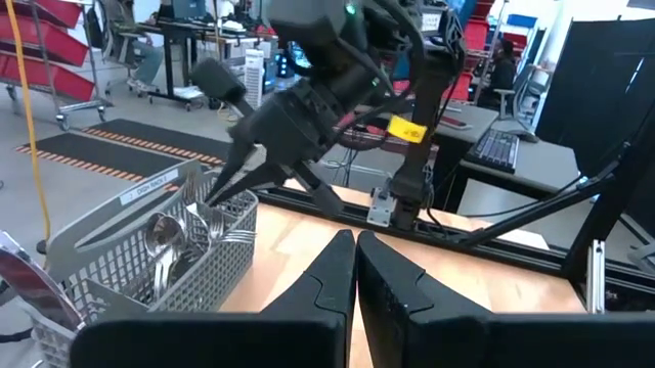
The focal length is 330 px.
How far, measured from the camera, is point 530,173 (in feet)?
3.383

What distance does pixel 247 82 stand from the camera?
3144 mm

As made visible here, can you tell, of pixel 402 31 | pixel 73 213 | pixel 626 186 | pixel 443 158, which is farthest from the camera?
pixel 73 213

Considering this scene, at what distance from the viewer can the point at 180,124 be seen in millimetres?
3478

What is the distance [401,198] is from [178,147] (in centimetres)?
271.6

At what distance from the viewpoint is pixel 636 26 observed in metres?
2.730

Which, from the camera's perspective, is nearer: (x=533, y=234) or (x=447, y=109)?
(x=533, y=234)

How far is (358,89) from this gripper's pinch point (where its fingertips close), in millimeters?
219

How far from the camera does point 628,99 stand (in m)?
2.817

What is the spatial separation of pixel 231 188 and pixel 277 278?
30.5 centimetres

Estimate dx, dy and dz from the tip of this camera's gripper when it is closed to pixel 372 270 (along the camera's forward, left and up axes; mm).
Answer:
(-23, -1, -3)

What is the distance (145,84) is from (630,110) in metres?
5.045

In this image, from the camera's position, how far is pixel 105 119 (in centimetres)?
329.6

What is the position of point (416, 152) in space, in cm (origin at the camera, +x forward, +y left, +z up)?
(65.3, -16.9, 6.8)

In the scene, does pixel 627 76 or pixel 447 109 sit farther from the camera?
pixel 627 76

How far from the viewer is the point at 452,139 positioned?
105.8cm

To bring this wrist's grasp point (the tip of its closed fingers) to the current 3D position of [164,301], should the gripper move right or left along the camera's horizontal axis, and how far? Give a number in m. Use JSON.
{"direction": "left", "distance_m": 0.188}

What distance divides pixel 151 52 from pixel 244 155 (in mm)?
4460

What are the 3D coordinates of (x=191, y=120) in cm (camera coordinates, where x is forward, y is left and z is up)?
(362.4, 151.7, 73.6)

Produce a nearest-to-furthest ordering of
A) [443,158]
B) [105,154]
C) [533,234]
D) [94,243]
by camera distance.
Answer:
[94,243]
[533,234]
[443,158]
[105,154]

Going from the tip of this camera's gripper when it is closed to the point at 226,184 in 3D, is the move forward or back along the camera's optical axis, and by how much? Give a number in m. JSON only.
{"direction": "forward", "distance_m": 0.211}

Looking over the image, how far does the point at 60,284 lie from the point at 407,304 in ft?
1.259

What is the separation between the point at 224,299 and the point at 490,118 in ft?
4.104

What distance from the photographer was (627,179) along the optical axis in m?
0.582

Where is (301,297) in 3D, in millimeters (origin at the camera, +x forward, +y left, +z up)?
(62, 5, -21)

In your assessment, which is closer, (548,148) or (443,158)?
(443,158)

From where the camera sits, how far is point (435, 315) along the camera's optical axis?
56 mm
